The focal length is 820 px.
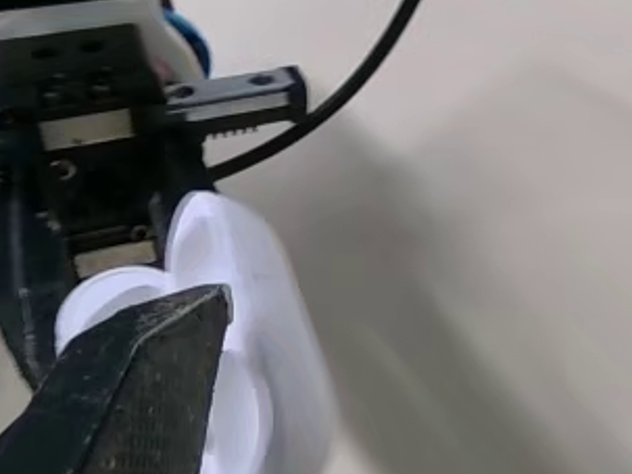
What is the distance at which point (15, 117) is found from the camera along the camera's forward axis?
0.20 metres

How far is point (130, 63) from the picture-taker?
0.656ft

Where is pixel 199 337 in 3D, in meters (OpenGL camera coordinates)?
(-0.013, -0.011, -0.095)

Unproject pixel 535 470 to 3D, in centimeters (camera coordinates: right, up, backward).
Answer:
(6.4, -6.8, -23.2)

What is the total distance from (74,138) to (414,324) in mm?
134

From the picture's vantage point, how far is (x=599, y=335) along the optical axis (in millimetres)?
245

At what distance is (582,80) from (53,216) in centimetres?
20.8

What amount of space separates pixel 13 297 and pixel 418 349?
145mm

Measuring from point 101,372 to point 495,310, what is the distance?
210mm

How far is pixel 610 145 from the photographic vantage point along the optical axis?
0.932 feet

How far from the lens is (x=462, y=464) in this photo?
0.24 metres

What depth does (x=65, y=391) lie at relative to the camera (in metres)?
0.07

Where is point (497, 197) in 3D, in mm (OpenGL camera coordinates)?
(67, 15, -298)

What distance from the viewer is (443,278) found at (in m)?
0.29

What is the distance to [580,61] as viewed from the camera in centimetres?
31.4

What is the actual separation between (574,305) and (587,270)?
0.01m

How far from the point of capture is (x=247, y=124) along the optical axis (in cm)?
21.4

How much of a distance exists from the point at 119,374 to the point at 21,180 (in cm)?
13.6
